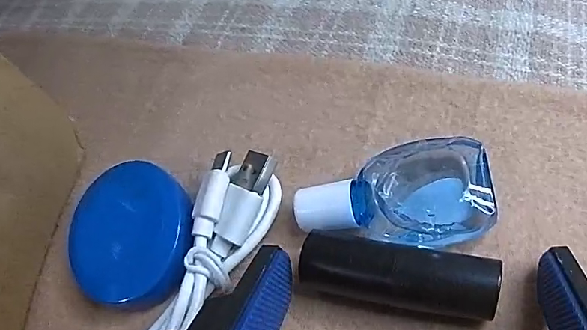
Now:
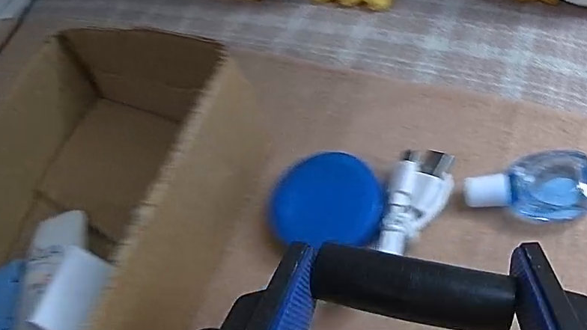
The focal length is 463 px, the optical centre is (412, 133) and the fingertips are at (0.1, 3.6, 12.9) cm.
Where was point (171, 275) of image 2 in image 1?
out of view
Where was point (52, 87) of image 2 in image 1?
out of view
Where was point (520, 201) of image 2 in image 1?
[377, 219]
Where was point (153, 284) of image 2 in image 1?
out of view
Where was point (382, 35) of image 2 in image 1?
out of view
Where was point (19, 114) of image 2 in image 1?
out of view
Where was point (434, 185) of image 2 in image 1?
[250, 203]
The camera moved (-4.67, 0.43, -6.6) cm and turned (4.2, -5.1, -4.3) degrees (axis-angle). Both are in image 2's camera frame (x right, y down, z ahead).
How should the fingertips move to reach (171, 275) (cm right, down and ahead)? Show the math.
Same point in image 1: out of view, so can't triangulate
Depth ≈ 15.6 cm
Right of the camera ≈ -9.4 cm
Down from the camera ≈ 5.5 cm
Offset = (right, down, depth) − fingertips = (-9.4, 5.5, 15.6) − (0.1, 3.6, 12.9) = (-9.5, 1.9, 2.7) cm
If I closed now, would that point be between the fingertips? no
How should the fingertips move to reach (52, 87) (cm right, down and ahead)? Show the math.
Same point in image 1: out of view, so can't triangulate
Depth ≈ 22.8 cm
Right of the camera ≈ -23.0 cm
Down from the camera ≈ -2.9 cm
Offset = (right, down, depth) − fingertips = (-23.0, -2.9, 22.8) − (0.1, 3.6, 12.9) = (-23.1, -6.5, 9.9) cm
If I closed now, would that point be between the fingertips? no
